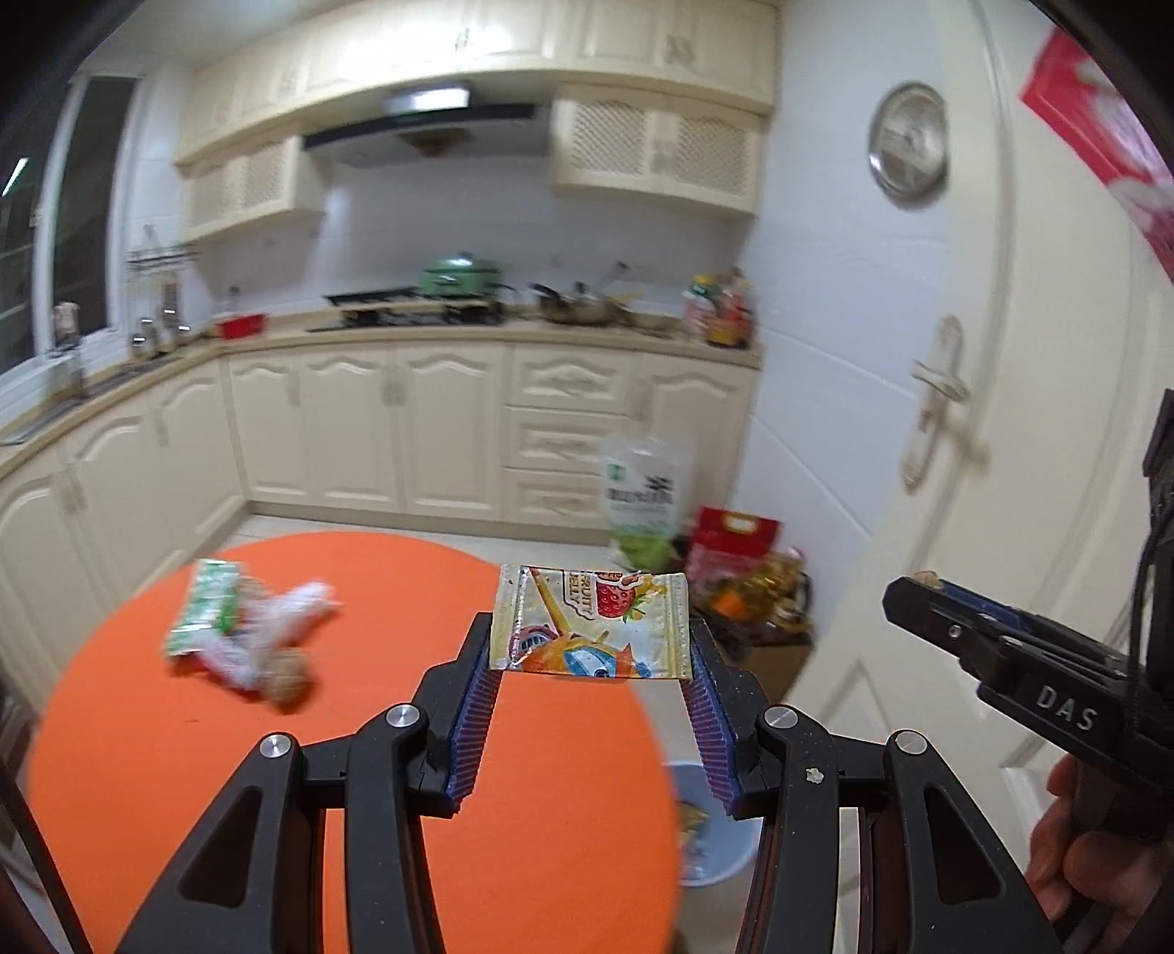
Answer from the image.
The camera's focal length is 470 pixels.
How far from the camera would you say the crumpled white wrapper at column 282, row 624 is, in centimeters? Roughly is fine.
30 cm

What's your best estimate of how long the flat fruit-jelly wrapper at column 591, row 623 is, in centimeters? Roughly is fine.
5 cm

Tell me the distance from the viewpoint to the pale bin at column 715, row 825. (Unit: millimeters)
807 mm

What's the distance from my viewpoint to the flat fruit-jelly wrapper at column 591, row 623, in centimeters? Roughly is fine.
11 cm

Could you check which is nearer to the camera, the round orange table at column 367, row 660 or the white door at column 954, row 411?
The round orange table

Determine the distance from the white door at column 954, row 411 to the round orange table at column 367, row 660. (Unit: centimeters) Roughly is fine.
71 cm

